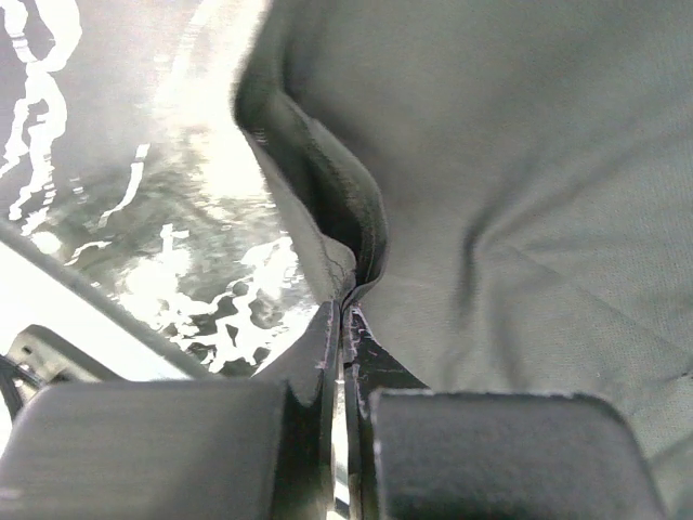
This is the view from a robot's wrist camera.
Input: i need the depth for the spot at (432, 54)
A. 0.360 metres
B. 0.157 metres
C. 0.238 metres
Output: B
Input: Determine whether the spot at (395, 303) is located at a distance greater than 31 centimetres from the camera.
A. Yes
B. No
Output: B
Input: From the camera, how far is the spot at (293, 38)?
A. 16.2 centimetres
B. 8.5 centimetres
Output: A
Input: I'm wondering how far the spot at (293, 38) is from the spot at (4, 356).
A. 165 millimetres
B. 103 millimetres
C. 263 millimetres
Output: C
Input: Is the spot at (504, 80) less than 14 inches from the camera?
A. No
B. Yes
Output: B
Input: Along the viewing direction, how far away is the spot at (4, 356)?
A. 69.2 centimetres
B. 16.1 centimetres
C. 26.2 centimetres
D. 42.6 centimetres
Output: C
